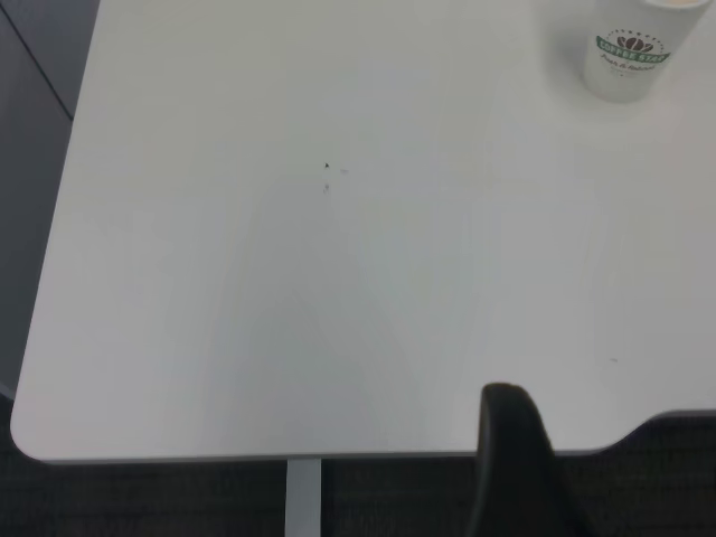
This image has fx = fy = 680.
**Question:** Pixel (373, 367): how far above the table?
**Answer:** 0.0 cm

